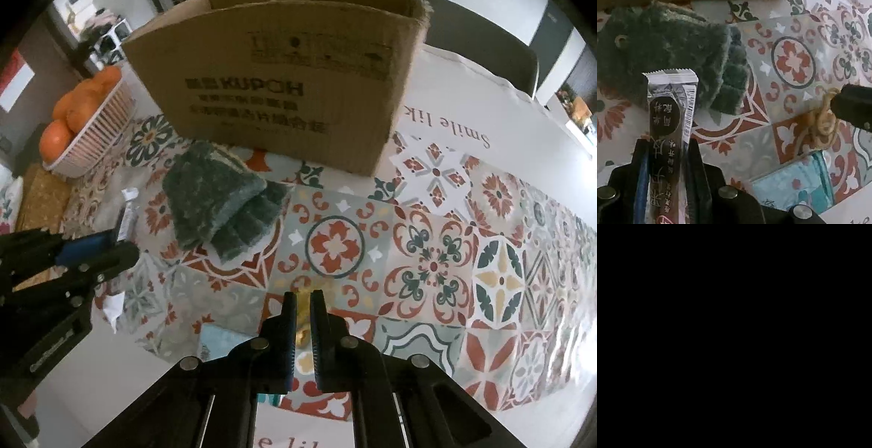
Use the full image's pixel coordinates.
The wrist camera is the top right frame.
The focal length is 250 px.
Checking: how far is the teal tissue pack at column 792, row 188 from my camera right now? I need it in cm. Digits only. 18.7
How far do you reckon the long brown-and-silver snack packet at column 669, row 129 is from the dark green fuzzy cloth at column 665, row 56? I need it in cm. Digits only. 8.1
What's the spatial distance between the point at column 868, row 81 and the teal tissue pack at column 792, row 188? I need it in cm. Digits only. 17.1
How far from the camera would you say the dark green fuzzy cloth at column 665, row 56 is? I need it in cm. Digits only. 17.0
